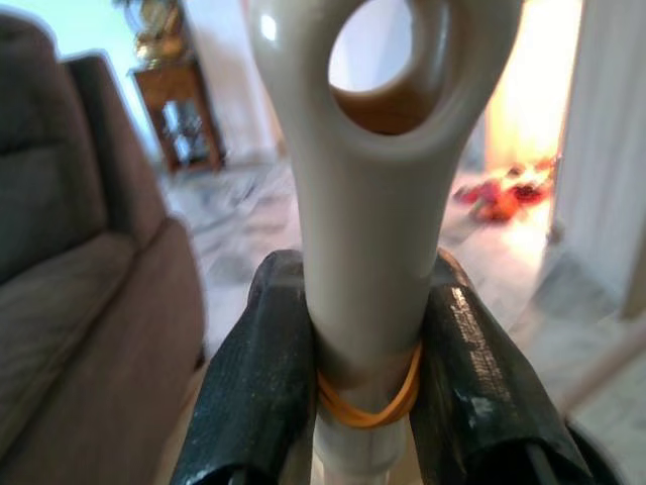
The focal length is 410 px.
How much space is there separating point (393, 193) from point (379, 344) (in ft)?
0.083

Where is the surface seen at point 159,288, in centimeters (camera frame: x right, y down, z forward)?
(-33.8, 9.5, 83.0)

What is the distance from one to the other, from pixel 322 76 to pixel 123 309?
0.793m

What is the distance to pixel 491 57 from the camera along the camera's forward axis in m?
0.069

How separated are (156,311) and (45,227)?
251 millimetres

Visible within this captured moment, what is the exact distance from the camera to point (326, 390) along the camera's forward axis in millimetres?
71

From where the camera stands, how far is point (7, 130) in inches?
28.99

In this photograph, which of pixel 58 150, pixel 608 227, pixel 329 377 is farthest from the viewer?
pixel 608 227

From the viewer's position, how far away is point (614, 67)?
954 mm

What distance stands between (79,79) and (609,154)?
1.210 metres

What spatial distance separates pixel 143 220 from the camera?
852mm

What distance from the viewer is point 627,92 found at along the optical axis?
36.09 inches

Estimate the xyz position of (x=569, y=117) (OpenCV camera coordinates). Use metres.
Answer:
(0.703, -0.359, 1.188)

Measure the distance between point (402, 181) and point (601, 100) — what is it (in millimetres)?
1219

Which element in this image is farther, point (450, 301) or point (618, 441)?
point (618, 441)

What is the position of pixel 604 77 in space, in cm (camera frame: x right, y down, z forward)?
(67.7, -40.1, 100.3)

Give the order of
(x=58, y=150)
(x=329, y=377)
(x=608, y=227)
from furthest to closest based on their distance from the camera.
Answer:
(x=608, y=227) → (x=58, y=150) → (x=329, y=377)

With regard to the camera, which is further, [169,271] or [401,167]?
[169,271]

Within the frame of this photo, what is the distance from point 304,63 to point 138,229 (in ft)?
2.805

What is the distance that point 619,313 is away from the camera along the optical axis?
3.500ft

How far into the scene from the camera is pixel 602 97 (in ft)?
3.347

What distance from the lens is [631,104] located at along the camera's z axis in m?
0.905

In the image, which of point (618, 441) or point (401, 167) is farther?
point (618, 441)
